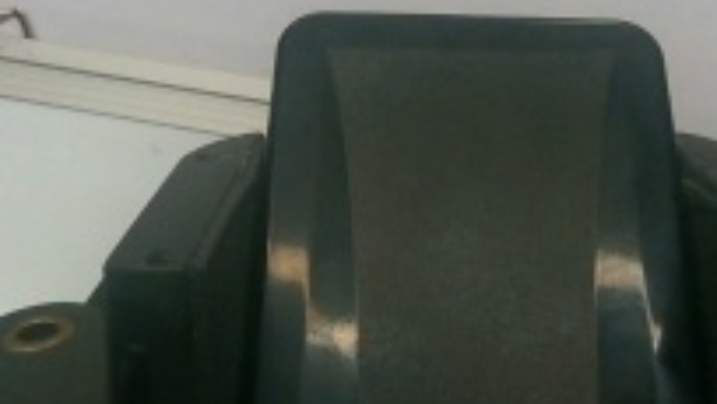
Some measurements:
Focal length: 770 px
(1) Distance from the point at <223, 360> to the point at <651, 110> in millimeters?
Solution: 59 millimetres
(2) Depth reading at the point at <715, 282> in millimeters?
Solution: 82 millimetres
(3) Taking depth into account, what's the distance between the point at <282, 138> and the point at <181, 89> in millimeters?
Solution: 108 millimetres
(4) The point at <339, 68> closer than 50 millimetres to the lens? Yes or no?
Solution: no
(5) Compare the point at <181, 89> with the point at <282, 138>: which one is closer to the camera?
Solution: the point at <282, 138>
